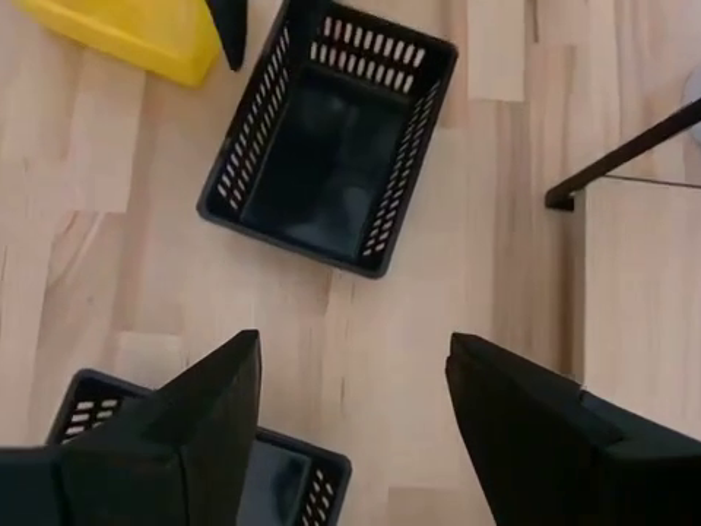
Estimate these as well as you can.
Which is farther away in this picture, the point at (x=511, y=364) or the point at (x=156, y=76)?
the point at (x=156, y=76)
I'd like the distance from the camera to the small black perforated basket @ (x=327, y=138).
0.332 m
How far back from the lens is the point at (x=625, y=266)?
0.293 m
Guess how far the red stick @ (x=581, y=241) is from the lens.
red stick not found
